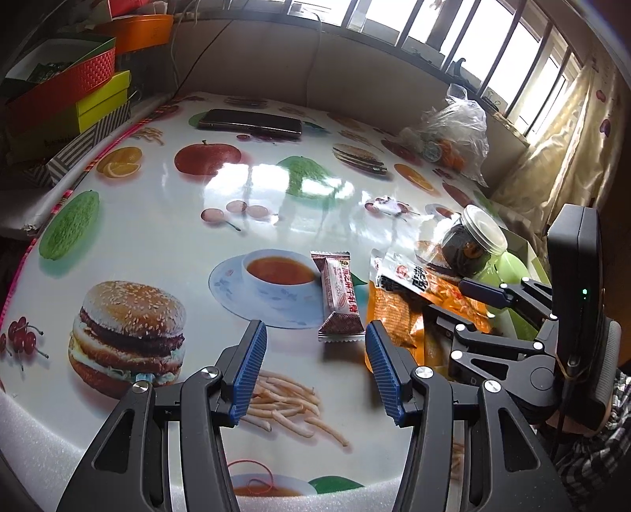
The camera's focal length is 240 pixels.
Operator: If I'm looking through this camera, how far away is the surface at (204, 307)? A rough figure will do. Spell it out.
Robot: one hundred forty-nine millimetres
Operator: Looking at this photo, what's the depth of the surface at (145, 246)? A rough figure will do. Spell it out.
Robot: one hundred sixty millimetres
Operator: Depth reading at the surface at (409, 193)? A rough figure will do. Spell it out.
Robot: three hundred twenty-nine millimetres
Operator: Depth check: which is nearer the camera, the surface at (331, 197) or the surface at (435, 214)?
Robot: the surface at (331, 197)
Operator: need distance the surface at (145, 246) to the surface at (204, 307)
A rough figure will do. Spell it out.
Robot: seventy-five millimetres
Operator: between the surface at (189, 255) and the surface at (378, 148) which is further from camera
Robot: the surface at (378, 148)
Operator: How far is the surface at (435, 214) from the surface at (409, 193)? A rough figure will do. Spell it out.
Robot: fifty millimetres
